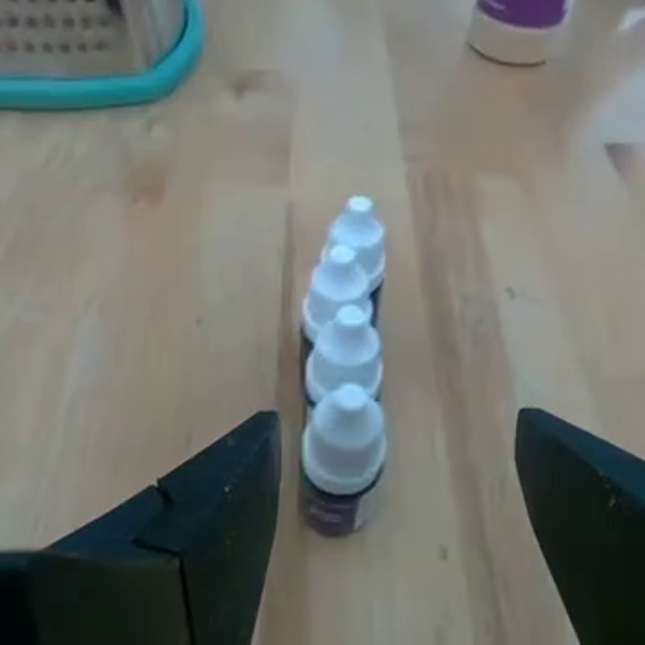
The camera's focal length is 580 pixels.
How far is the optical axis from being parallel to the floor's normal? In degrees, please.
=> 40
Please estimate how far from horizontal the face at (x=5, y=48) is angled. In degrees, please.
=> 81
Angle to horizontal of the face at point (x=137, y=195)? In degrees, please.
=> 0
